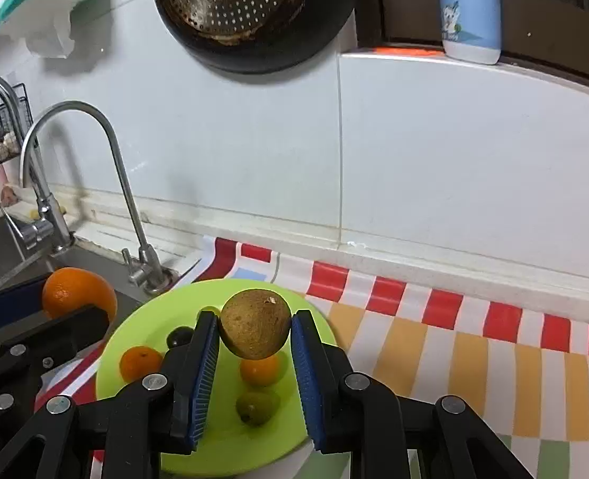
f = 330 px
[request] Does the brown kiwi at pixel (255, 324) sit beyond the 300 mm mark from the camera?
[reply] no
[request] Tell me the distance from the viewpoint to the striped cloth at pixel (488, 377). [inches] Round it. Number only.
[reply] 10
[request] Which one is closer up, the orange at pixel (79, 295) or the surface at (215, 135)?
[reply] orange at pixel (79, 295)
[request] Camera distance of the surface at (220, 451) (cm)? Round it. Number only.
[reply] 20
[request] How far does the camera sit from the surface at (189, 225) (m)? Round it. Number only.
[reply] 0.44
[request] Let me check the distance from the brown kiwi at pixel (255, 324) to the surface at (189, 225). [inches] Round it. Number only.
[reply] 14
